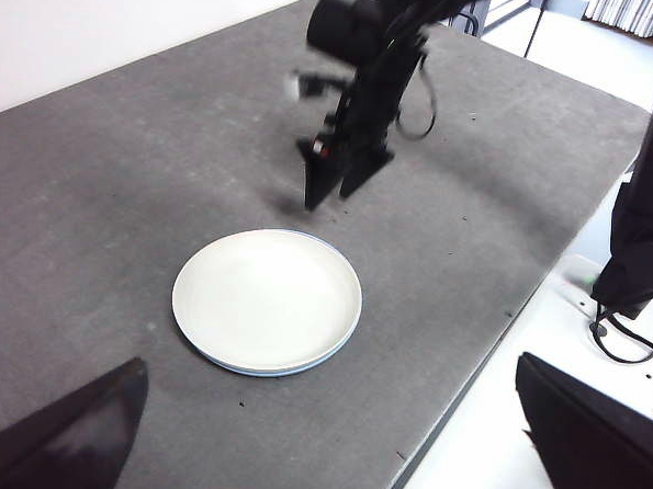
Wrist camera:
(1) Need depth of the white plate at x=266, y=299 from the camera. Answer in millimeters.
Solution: About 572 mm from the camera.
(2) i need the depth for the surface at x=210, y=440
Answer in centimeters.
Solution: I'd say 46.1 cm.
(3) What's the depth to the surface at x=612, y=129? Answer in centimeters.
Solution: 87.3 cm.
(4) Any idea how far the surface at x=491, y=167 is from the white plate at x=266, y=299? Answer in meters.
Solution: About 0.427 m, straight-line.
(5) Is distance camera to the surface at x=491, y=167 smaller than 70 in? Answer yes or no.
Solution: Yes.
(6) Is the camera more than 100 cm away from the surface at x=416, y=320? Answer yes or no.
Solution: No.
